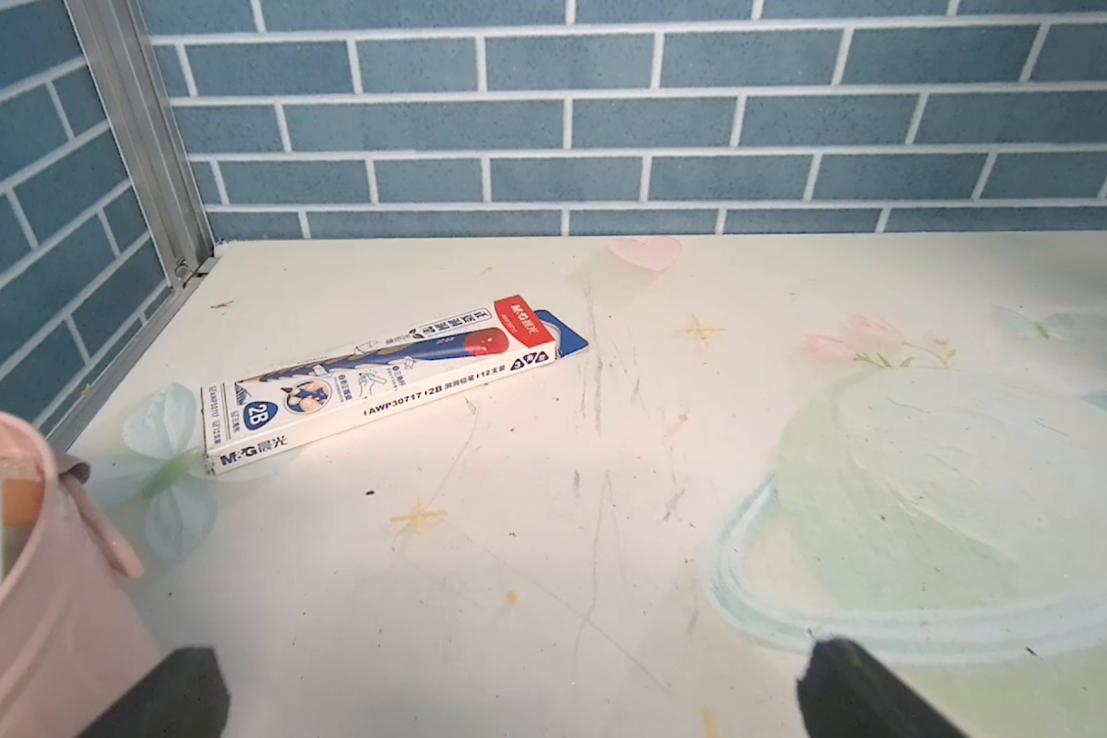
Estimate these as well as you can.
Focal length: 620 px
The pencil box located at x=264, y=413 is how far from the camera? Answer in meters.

0.304 meters

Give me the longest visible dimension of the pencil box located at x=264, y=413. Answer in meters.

0.195 meters

